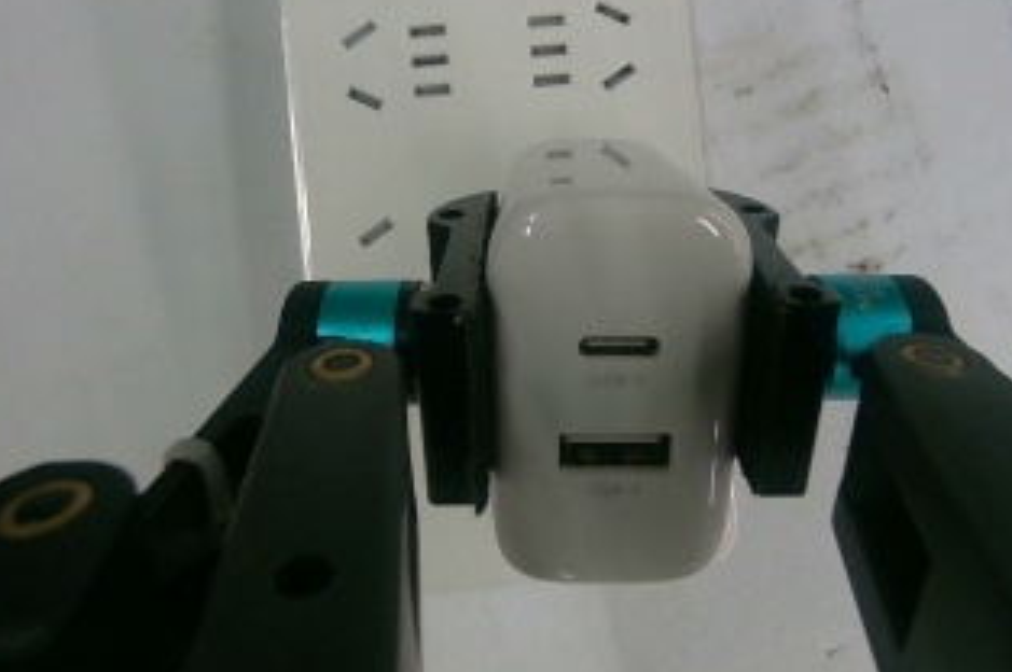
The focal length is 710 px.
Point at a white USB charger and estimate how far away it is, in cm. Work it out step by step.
Position in the image: (609, 373)
Edge pixels: (499, 361), (738, 361)
Size in pixels = 738 − 499 = 239 px
Real size ≈ 3.1 cm
Distance = focal length × real size / size in pixels = 710 × 3.1 / 239 = 9.2 cm
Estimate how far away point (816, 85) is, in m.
0.180
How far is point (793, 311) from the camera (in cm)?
8.0
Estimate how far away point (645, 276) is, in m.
0.086
